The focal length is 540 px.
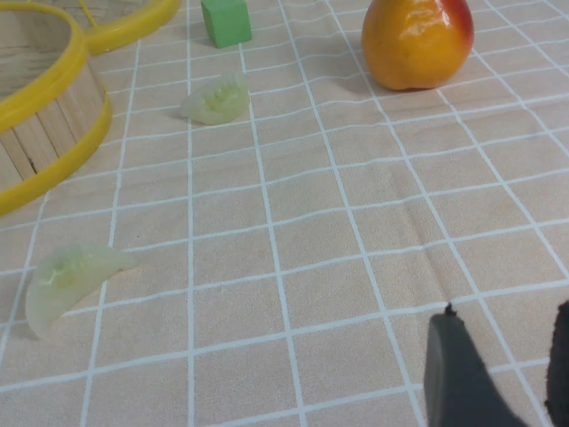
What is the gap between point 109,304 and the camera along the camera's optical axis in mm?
291

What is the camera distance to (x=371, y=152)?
0.364 m

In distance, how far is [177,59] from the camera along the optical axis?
49.7 centimetres

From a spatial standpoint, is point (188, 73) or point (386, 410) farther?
point (188, 73)

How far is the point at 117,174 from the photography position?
14.89 inches

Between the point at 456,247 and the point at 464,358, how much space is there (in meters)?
0.211

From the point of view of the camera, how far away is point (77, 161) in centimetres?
38.6

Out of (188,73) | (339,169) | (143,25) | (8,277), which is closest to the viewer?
(8,277)

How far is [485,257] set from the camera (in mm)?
284

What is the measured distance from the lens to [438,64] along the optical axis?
0.386 meters

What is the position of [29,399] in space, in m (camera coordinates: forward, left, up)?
(0.255, 0.120, -0.087)

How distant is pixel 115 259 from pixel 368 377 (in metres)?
0.162

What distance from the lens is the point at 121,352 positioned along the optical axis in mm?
268

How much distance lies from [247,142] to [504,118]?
0.181 m

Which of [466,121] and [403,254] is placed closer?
[403,254]

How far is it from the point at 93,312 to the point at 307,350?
11.8 centimetres

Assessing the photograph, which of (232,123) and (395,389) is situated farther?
(232,123)

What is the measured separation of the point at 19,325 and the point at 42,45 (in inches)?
10.60

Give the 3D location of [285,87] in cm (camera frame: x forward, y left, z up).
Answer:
(44.1, -0.1, 10.3)

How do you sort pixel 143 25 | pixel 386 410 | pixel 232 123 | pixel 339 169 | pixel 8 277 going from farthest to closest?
pixel 143 25, pixel 232 123, pixel 339 169, pixel 8 277, pixel 386 410

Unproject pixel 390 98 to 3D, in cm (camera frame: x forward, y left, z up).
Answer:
(41.0, -8.1, 8.7)

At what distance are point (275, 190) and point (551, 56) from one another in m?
0.256

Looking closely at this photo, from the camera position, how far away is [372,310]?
0.268 metres
